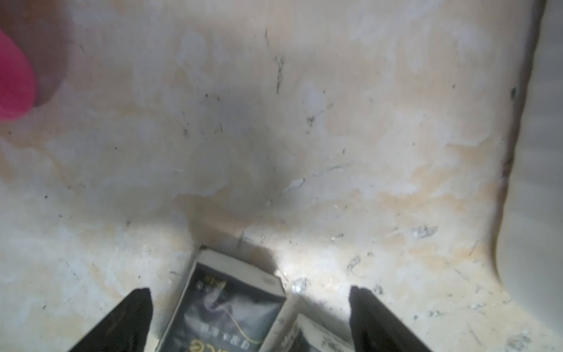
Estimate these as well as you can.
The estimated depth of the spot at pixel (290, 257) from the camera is 14 centimetres.
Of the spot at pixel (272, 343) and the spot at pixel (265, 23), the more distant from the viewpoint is the spot at pixel (272, 343).
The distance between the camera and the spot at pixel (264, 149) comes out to 13 centimetres.
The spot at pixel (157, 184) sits 12 centimetres from the camera.
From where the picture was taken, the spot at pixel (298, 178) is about 14 centimetres away.
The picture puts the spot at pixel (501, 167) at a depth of 16 centimetres.
